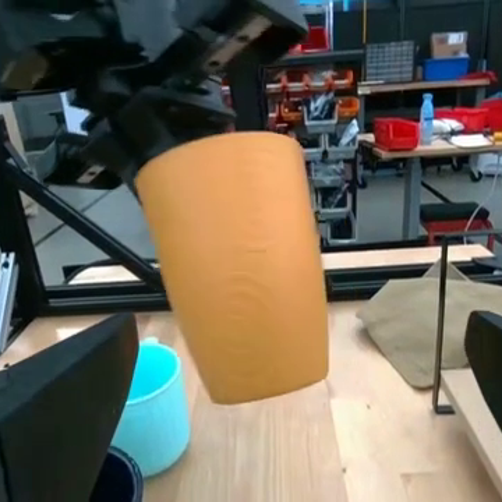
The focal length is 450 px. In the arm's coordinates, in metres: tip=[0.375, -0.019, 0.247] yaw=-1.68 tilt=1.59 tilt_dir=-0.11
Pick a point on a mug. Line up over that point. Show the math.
Mug: at (151, 438)
Going straight down, the gripper lands: below the picture
Gap right in the picture ≈ -0.114 m
Gap up in the picture ≈ 0.197 m
Picture right, in the arm's axes = (cos(yaw), sin(yaw)) = (cos(-1.68), sin(-1.68)) = (-0.109, -0.994)
Picture up, in the arm's axes = (-sin(yaw), cos(yaw)) = (0.994, -0.109)
Move = gap right * picture right + gap up * picture up = -0.114 * (-0.109, -0.994) + 0.197 * (0.994, -0.109) = (0.208, 0.092) m
New position = tip + move = (0.375, -0.019) + (0.208, 0.092) = (0.583, 0.073) m
Length of the move = sqrt(0.208^2 + 0.092^2) = 0.227 m
Lined up already (within 0.02 m)? 0.227 >= 0.02, so no
